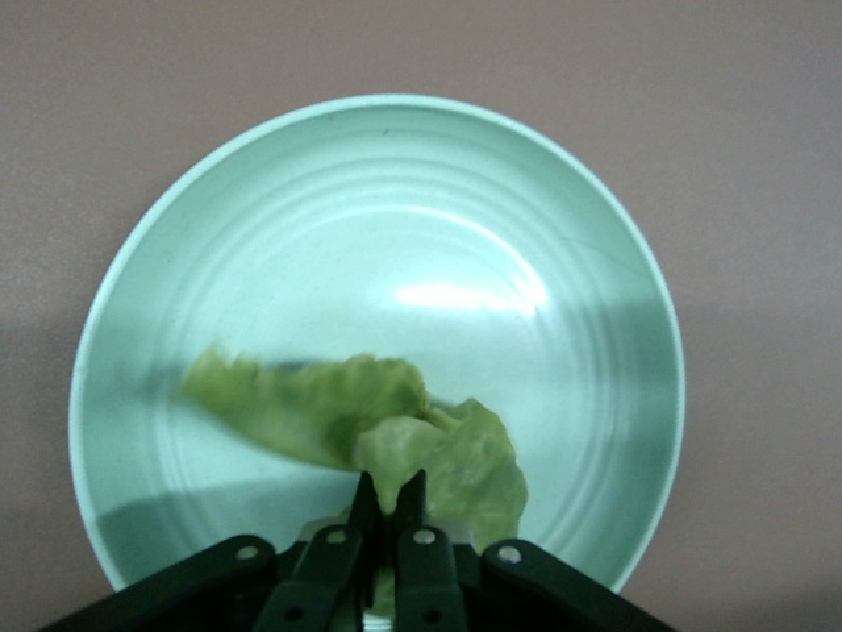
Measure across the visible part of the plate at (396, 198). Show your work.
Physical span ≈ 19.5 cm
Edges: (81, 340), (682, 345)
Span in the image = √((682 - 81)² + (345 - 340)²) = 601 px
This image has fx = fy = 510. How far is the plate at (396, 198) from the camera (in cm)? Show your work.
Depth = focal length · physical span / span in the image = 510 · 19.5 / 601 = 16.5 cm
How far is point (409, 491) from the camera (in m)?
0.141
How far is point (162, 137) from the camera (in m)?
0.160
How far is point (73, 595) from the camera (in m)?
0.156
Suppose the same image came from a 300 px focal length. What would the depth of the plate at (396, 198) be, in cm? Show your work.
Depth = focal length · physical span / span in the image = 300 · 19.5 / 601 = 9.7 cm
